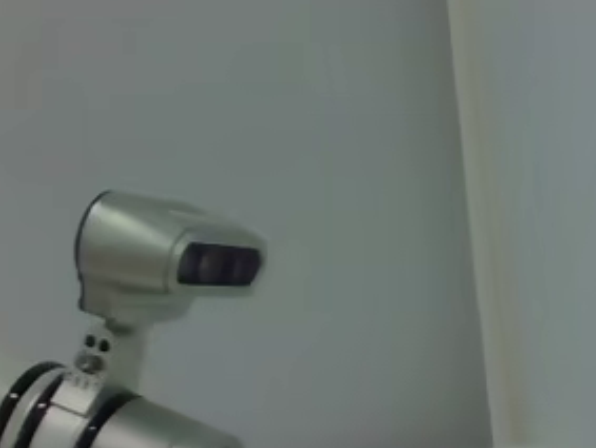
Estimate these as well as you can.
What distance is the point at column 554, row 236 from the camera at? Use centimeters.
90.6 cm
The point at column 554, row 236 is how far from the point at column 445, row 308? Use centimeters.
11.3 cm
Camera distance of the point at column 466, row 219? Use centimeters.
98.3 cm
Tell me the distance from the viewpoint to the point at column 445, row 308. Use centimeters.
97.6 cm
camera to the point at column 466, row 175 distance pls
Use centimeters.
98.2 cm
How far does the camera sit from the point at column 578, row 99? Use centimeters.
85.9 cm
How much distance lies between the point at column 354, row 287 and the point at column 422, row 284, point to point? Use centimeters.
5.9 cm
